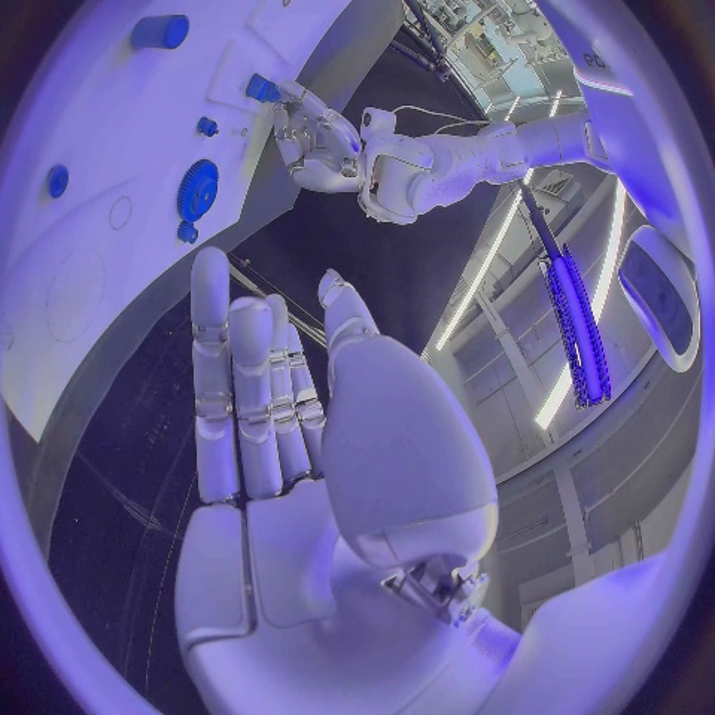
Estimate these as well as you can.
Depth of the point at (279, 286) from the viewer (inches)? No need to be exact. Number only.
48
How much farther from the camera is the point at (248, 209) than the point at (189, 189) (inches)? No need to be exact. Number only.
8
how far is it the point at (189, 189) to the point at (248, 209)
Use inches. No need to be exact. Number only.
9
Estimate depth: the point at (246, 198). Use inches. No need to be exact. Number only.
12
Which is closer to where the photo was taken from, the point at (502, 376) or the point at (182, 234)?
point at (182, 234)
Work out how far the point at (519, 318) is from the camera's viewpoint. Use inches. No need to be exact. Number only.
81
How far would I have to move to get from the point at (279, 286) to the point at (246, 198) in a straight line (inches)? No need to be exact. Number only.
37
Between the point at (182, 234) and the point at (502, 376), what's the distance (inches)? No need to be exact. Number only.
117
